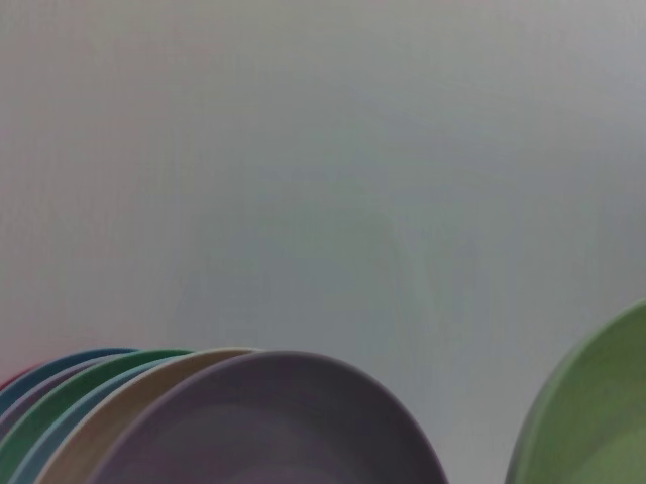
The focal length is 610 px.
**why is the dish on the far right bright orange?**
it's actually light green

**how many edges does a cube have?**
twelve

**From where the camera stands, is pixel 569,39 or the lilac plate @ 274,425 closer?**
the lilac plate @ 274,425

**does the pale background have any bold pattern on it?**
no, it's plain and pale grey with only soft, faint shading.

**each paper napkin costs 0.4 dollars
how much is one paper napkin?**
0.4 dollars

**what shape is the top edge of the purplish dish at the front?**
a rounded arc

